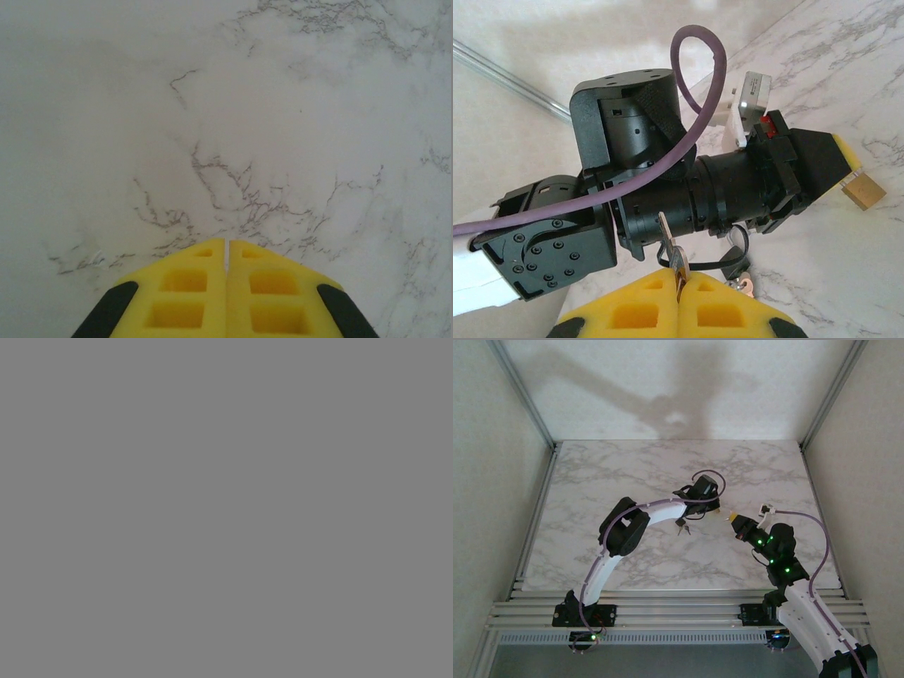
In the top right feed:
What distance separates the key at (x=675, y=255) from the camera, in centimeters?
9.6
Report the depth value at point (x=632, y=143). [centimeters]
17.0
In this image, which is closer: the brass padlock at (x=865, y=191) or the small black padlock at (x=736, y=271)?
brass padlock
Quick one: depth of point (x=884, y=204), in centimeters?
24.1
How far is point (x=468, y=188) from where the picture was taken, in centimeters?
71.2
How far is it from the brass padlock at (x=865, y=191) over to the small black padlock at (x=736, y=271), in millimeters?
150
